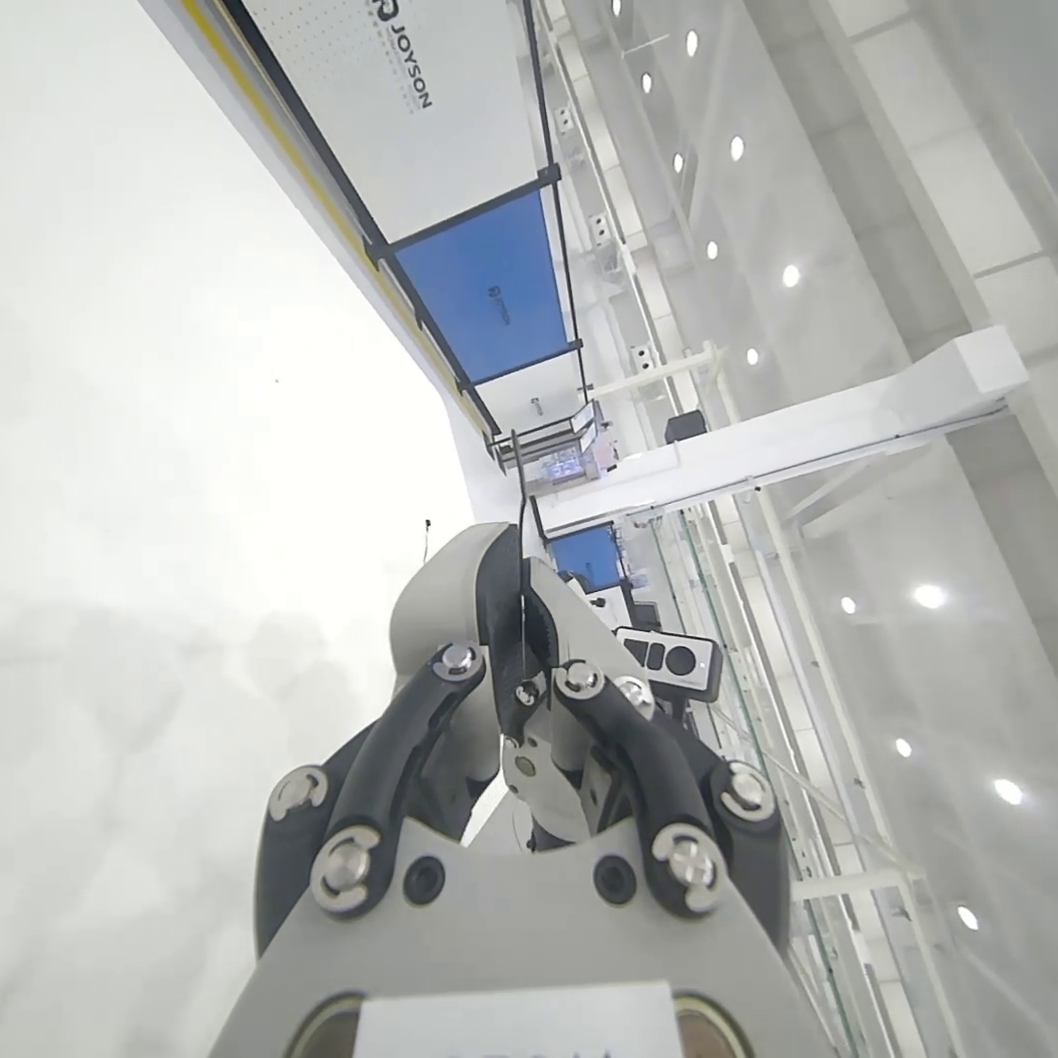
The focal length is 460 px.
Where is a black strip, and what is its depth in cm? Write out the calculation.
Position in the image: (551, 174)
Edge pixels: (370, 256), (560, 171)
Size in the image = √((560 - 370)² + (256 - 171)²) = 208 px
Physical size ≈ 98.1 cm
Depth = focal length × physical size / size in the image = 460 × 98.1 / 208 = 217.0 cm
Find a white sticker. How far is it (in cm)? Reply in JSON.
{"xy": [542, 1012], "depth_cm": 5.6}
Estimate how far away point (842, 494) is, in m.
3.790
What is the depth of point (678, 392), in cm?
486.5
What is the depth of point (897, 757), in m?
3.704
